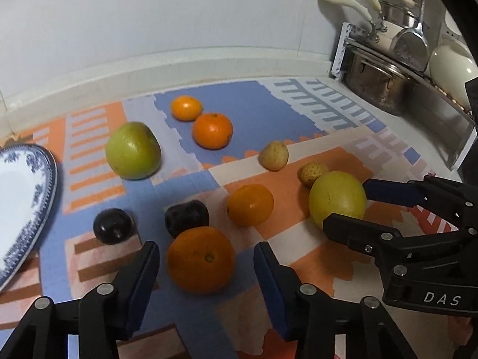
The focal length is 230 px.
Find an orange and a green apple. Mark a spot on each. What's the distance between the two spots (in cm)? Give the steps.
Orange: pixel (201, 255), depth ≈ 11.4 cm
Green apple: pixel (132, 150), depth ≈ 16.9 cm
Gap across the image ≈ 8.5 cm
Depth gap = 16.9 − 11.4 = 5.5 cm
Distance = √(gap across the image² + depth gap²) = √(8.5² + 5.5²) = 10.1 cm
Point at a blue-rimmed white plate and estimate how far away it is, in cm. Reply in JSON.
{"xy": [22, 185], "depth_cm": 18.0}
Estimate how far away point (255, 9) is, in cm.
31.0
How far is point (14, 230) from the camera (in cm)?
14.3
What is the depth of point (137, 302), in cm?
7.6
